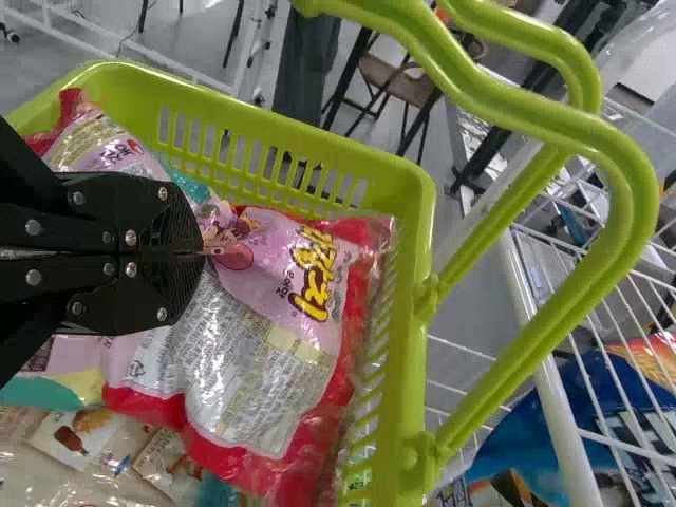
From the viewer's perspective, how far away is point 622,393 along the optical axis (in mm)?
293

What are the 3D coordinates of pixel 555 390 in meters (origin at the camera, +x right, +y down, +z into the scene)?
(0.101, 0.066, 0.196)

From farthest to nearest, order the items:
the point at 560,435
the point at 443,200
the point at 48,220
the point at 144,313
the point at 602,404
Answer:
the point at 443,200 → the point at 602,404 → the point at 560,435 → the point at 144,313 → the point at 48,220

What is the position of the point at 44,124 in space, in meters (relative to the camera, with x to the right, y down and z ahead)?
(-0.166, -0.071, 0.230)

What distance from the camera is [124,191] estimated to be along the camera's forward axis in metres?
0.120

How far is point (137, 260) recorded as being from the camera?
130 mm

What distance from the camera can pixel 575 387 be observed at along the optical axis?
1.069ft

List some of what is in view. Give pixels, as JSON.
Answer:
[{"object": "basket", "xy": [396, 190]}]

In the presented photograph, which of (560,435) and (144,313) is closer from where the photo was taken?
(144,313)

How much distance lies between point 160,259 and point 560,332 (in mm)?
126

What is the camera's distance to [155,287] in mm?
139

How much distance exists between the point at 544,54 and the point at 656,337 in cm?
31.8

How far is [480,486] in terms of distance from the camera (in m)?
0.357

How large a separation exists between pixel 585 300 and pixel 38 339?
0.134 m

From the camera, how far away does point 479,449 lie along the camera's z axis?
401 mm

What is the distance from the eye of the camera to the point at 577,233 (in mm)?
2386

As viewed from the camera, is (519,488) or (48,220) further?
(519,488)

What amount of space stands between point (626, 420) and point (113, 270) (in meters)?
0.335
